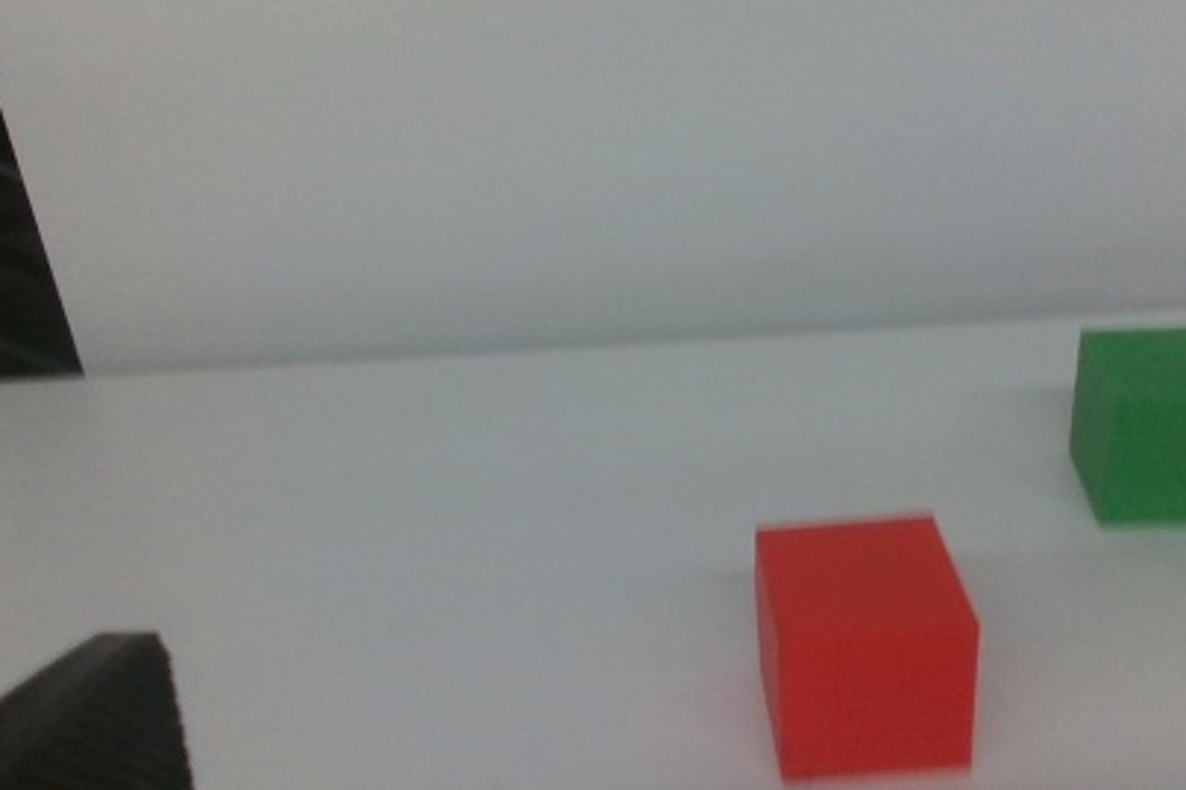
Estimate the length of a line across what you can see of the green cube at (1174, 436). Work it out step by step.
Actual size ≈ 6.9 cm
Edges: (1174, 330), (1174, 527)
Apparent size = 527 − 330 = 197 px
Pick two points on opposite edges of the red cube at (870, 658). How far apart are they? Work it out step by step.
Actual size ≈ 6.7 cm
Edges: (860, 522), (879, 777)
Apparent size = √((879 − 860)² + (777 − 522)²) = 256 px
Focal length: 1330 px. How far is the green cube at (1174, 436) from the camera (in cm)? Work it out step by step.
Depth = focal length × actual size ÷ apparent size = 1330 × 6.9 ÷ 197 = 46.6 cm
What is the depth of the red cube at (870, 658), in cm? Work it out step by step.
Depth = focal length × actual size ÷ apparent size = 1330 × 6.7 ÷ 256 = 34.8 cm
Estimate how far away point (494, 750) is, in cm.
37.2
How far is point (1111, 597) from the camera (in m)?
0.419
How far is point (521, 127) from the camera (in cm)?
58.5
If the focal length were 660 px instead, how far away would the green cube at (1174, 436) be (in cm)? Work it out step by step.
Depth = focal length × actual size ÷ apparent size = 660 × 6.9 ÷ 197 = 23.1 cm
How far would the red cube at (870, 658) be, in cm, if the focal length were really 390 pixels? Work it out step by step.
Depth = focal length × actual size ÷ apparent size = 390 × 6.7 ÷ 256 = 10.2 cm
